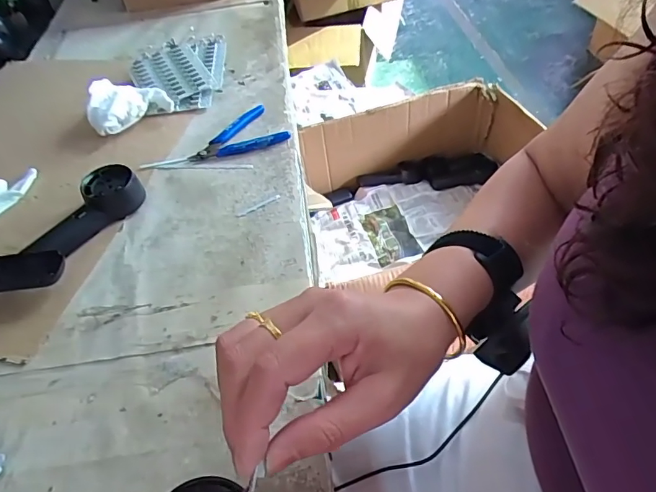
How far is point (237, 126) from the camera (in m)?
0.561
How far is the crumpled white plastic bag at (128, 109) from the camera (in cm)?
61.1
